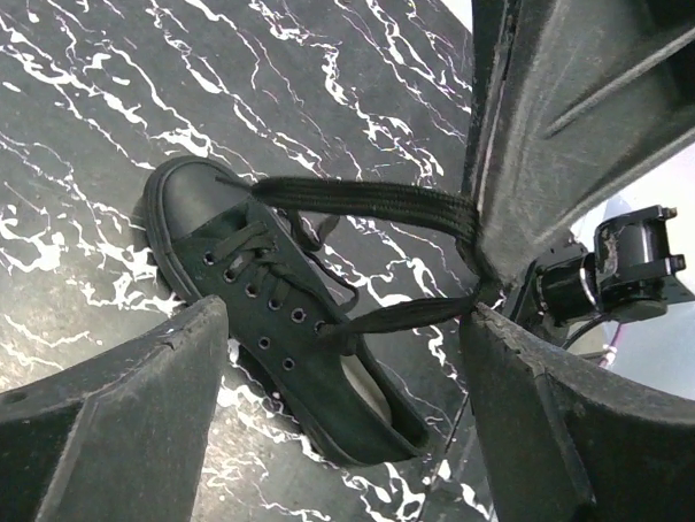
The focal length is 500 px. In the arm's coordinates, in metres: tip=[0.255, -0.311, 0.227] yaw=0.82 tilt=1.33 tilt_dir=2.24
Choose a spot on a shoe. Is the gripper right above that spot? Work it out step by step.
Shoe: at (228, 256)
Spot straight below the gripper: (174, 393)
Offset right in the picture: about 0.011 m
Offset up in the picture: about 0.077 m
Picture right, in the arm's axes = (cos(yaw), sin(yaw)) = (cos(0.82), sin(0.82)) = (0.682, 0.731)
Picture up, in the arm's axes = (-sin(yaw), cos(yaw)) = (-0.731, 0.682)
Move = offset right * picture right + offset up * picture up = 0.011 * (0.682, 0.731) + 0.077 * (-0.731, 0.682) = (-0.049, 0.061) m
Target = tip + move = (0.255, -0.311) + (-0.049, 0.061) = (0.206, -0.250) m
Distance to move = sqrt((-0.049)^2 + 0.061^2) = 0.078 m
Lined up (within 0.02 m)? 0.078 >= 0.02, so no
